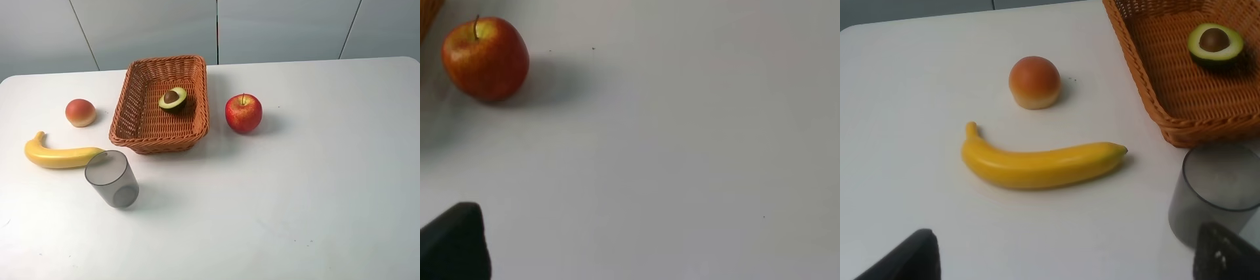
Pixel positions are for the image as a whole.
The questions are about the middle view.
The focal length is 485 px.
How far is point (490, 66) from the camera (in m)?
0.472
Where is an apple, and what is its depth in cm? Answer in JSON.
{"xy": [485, 56], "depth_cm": 47.0}
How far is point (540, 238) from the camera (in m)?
0.402
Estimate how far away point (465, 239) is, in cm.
10.9
